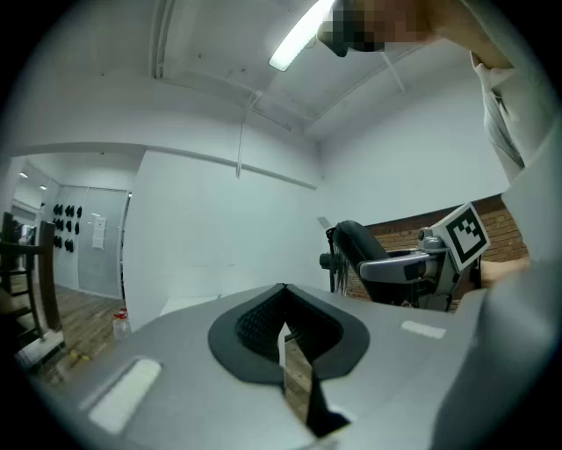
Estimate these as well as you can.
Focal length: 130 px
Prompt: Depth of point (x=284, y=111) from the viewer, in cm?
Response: 170.4

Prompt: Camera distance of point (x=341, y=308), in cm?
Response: 6.8

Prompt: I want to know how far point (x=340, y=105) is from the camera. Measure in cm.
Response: 150.6

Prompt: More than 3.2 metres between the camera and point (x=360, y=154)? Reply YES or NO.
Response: NO

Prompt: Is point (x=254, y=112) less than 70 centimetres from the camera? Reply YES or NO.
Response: NO

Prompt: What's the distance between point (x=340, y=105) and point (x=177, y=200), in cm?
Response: 244.5

